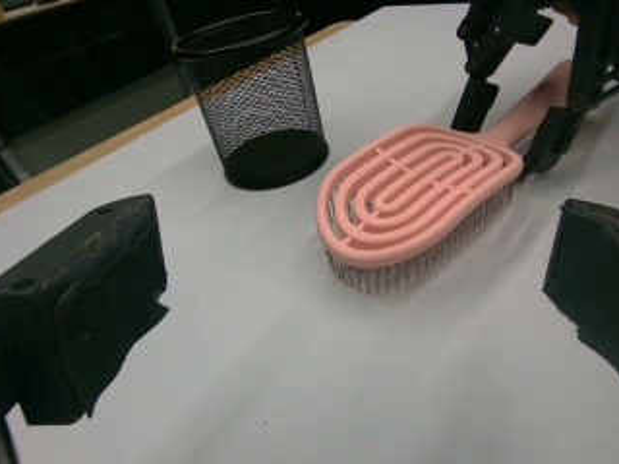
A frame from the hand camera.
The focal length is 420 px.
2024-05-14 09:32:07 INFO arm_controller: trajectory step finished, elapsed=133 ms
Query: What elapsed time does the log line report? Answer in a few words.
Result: 133 ms
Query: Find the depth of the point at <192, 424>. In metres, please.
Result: 0.170 m
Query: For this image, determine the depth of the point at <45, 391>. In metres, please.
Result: 0.067 m
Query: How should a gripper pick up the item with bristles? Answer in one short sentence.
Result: Grip it by the handle and keep clear of the bristles.
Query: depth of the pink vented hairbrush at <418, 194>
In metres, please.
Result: 0.206 m
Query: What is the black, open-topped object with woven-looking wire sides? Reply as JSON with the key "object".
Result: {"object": "mesh cup"}
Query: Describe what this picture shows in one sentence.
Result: A pink vented hairbrush and a black mesh cup are on a white table, with dark gripper parts at the edges of the view and another dark gripper near the brush's handle.
